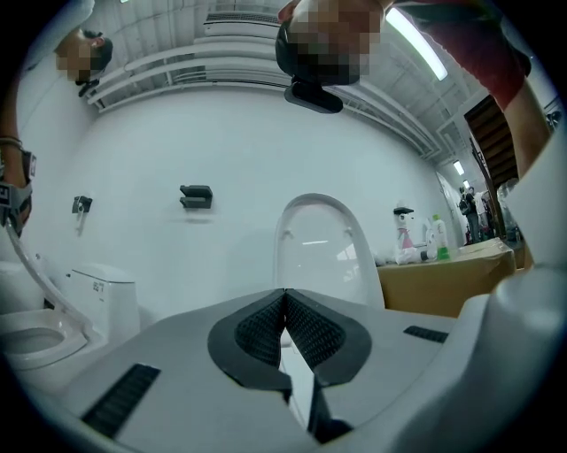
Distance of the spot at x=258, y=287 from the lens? 69.7 cm
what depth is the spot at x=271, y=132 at 103.2 cm
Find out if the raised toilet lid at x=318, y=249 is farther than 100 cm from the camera No
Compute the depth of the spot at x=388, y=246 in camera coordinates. 101.4 cm
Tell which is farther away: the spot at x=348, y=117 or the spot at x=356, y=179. The spot at x=348, y=117
